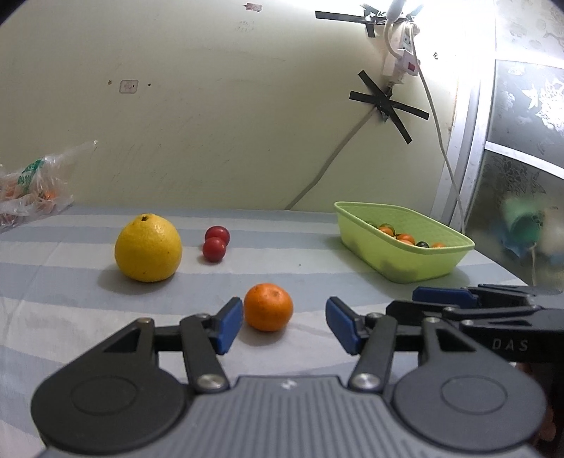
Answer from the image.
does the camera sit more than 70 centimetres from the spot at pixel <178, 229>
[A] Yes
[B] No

[B] No

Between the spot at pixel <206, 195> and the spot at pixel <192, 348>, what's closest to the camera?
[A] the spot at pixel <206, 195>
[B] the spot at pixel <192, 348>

[B] the spot at pixel <192, 348>

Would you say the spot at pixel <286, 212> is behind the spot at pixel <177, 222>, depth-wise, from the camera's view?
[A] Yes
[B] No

[A] Yes

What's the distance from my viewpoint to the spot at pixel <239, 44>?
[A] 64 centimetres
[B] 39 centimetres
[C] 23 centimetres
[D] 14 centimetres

[B] 39 centimetres

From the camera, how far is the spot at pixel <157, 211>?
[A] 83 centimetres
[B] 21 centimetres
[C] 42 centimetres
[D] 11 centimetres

[C] 42 centimetres

